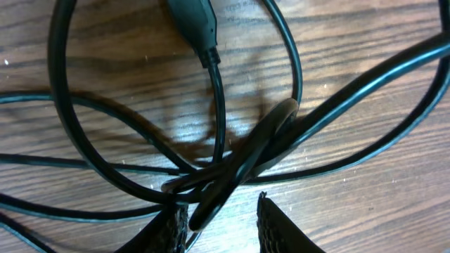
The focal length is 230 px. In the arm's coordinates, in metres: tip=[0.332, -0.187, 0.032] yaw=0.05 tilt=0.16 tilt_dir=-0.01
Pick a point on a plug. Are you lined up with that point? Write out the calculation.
Plug: pixel (193, 11)
Going straight down, the gripper lands at: (213, 160)
Error right in the picture ≈ -0.007 m
Error up in the picture ≈ 0.072 m
Picture right, in the arm's axes = (cos(yaw), sin(yaw)) = (cos(0.05), sin(0.05)) = (0.999, 0.050)
Picture up, in the arm's axes = (-sin(yaw), cos(yaw)) = (-0.050, 0.999)
Move = error right × picture right + error up × picture up = -0.007 × (0.999, 0.050) + 0.072 × (-0.050, 0.999) = (-0.011, 0.072) m
New position = tip + move = (0.332, -0.187) + (-0.011, 0.072) = (0.321, -0.115) m
Length of the move = √((-0.011)² + 0.072²) = 0.073 m
Lined up (within 0.02 m)? 0.073 ≥ 0.02, so no
